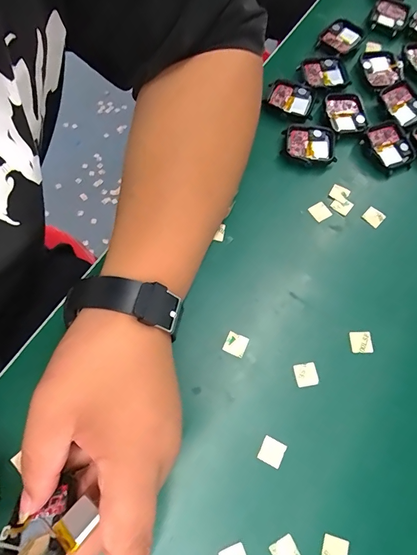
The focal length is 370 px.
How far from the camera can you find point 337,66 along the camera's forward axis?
14.00 inches

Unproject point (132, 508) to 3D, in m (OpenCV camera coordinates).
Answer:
(-0.034, 0.103, 0.165)

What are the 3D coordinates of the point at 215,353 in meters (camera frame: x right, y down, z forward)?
(0.005, 0.055, 0.269)

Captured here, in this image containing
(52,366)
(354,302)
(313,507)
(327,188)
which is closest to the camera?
(52,366)

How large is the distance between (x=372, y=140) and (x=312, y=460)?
0.27 meters

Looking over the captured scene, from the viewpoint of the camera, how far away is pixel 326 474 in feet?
0.81

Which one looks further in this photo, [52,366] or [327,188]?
[327,188]

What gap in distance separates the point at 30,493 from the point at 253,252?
0.21 metres

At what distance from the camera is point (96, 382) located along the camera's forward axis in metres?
0.18

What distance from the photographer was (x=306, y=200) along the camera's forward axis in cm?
31.4

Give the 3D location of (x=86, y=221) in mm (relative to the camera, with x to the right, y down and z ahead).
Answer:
(-361, -165, 1092)

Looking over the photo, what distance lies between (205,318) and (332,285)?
0.10 meters

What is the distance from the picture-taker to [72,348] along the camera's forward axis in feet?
0.64

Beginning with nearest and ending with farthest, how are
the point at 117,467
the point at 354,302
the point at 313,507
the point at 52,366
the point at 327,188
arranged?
the point at 117,467, the point at 52,366, the point at 313,507, the point at 354,302, the point at 327,188

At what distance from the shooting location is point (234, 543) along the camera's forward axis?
9.00 inches

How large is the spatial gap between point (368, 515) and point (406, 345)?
12.0 cm

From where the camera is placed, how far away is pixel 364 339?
27.5 centimetres

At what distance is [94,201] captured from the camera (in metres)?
1.12

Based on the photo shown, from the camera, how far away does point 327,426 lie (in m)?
0.26

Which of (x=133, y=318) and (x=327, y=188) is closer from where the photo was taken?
(x=133, y=318)

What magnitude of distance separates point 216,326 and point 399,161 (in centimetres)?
22.0

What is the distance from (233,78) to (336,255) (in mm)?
154

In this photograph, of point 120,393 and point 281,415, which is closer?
point 120,393
